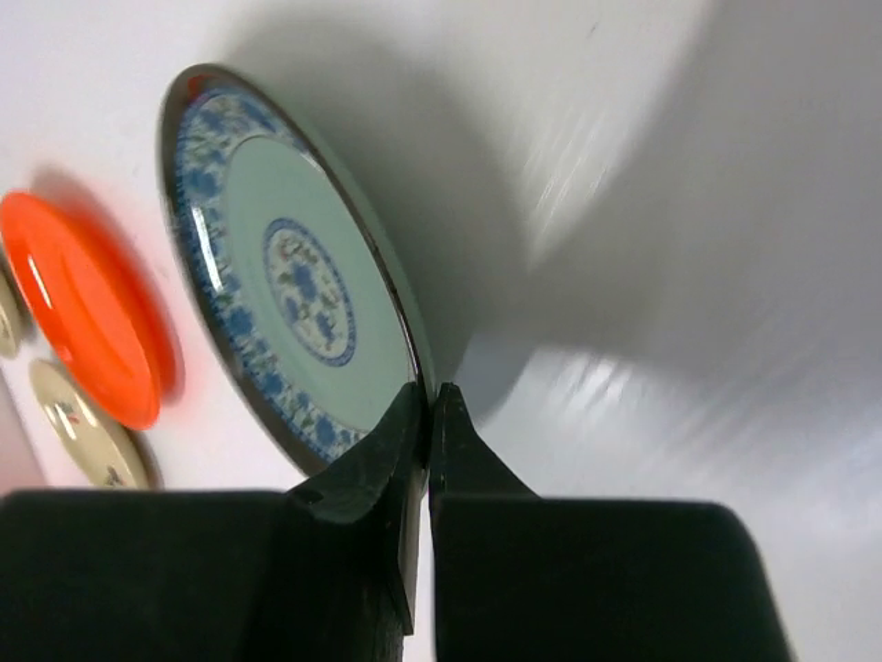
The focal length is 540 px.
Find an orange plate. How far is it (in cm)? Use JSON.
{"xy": [84, 297], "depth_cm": 33.2}
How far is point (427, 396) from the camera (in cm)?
13.2
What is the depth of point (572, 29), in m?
0.110
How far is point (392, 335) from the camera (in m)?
0.163
